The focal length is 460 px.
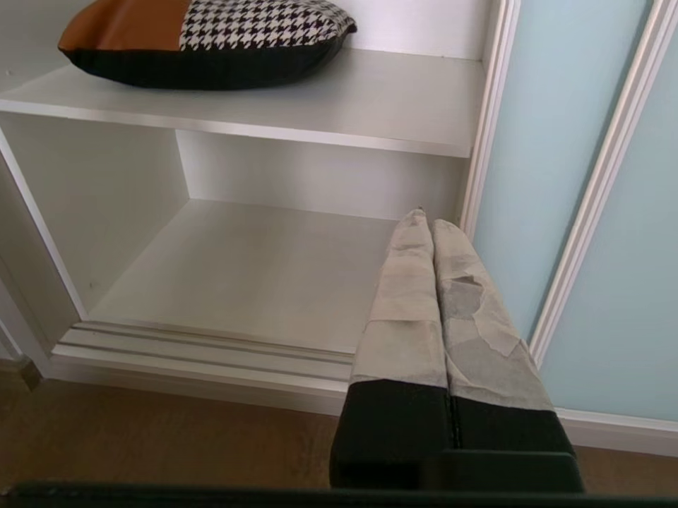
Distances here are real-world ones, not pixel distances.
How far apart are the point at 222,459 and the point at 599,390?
0.708 m

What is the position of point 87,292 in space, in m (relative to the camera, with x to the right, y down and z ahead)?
(-0.534, 0.083, 1.033)

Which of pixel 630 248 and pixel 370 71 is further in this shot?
pixel 370 71

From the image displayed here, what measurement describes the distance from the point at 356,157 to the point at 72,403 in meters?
0.836

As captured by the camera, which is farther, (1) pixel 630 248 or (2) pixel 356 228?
(2) pixel 356 228

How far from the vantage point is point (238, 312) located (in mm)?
1050

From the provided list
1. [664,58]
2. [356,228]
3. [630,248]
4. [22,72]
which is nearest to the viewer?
[664,58]

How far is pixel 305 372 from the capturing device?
927 millimetres

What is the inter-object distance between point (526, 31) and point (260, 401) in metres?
0.798

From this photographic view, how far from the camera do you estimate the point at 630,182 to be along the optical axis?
550mm

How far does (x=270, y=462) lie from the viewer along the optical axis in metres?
0.855

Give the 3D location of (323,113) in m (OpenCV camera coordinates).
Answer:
(-0.023, -0.223, 0.730)

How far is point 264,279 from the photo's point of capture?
3.713 feet

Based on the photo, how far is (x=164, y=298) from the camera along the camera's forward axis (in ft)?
3.548

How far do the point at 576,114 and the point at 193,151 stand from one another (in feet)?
3.440

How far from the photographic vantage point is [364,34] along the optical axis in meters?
1.017

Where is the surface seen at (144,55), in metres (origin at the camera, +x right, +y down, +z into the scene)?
(-0.297, -0.306, 0.735)

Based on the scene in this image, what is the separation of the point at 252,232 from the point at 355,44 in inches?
21.74

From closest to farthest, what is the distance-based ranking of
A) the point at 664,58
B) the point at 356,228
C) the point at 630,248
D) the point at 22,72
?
the point at 664,58 < the point at 630,248 < the point at 22,72 < the point at 356,228

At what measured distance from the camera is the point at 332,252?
1.212 metres

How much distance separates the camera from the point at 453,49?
99.3cm

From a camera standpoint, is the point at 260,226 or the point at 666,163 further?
the point at 260,226

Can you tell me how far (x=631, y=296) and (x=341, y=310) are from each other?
0.596 meters
